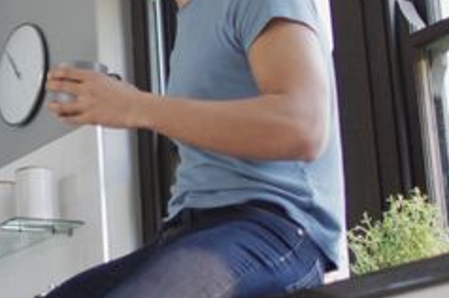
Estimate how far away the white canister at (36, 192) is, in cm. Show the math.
Edges: (36, 165), (36, 219)
Physical size: about 15.7 cm
Apparent size = 219 - 165 = 54 px
Focal length: about 1440 px
Depth = focal length * physical size / apparent size = 1440 * 15.7 / 54 = 418.7 cm
